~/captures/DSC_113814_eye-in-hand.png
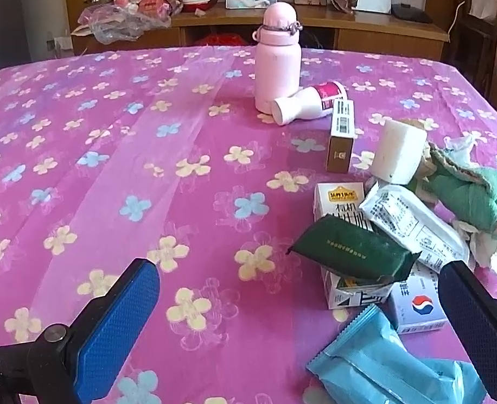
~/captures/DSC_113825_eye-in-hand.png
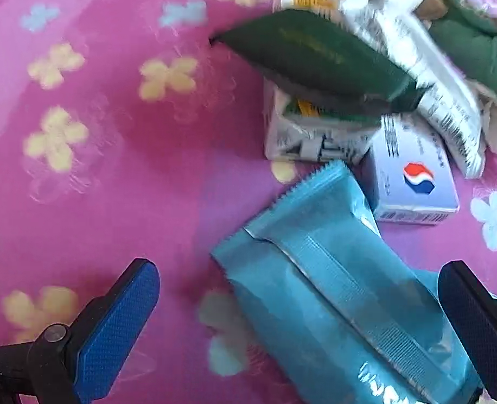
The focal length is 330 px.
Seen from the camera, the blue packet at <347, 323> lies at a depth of 4 inches.
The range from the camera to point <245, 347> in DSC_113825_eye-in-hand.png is 5 inches.
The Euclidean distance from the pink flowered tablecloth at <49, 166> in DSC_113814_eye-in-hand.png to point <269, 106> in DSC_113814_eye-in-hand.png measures 13 inches.
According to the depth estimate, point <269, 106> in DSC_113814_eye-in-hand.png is 19 inches from the camera.
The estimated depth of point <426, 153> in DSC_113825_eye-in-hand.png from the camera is 6 inches.
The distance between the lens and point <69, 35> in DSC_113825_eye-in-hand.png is 8 inches.
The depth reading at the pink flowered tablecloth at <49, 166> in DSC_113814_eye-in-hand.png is 17 inches.
